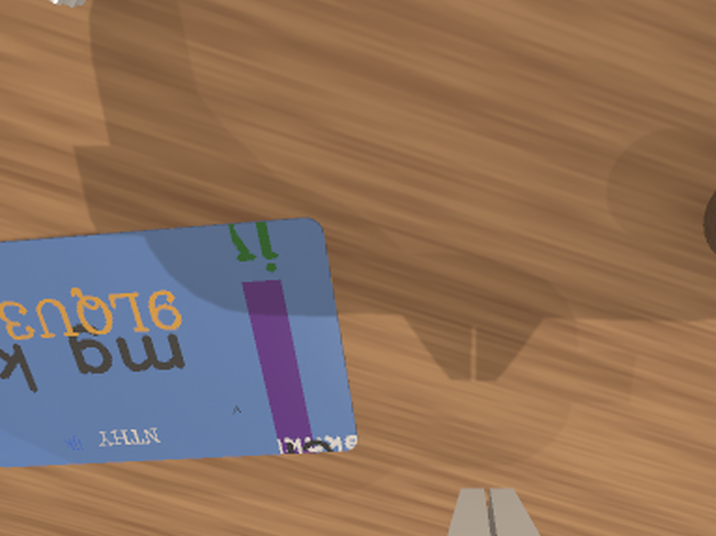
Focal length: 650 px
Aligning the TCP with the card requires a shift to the left.
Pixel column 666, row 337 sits 5.0 centimetres from the gripper's fingertips.
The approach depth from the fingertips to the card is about 3.1 centimetres.
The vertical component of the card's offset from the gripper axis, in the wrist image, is 1.5 centimetres up.
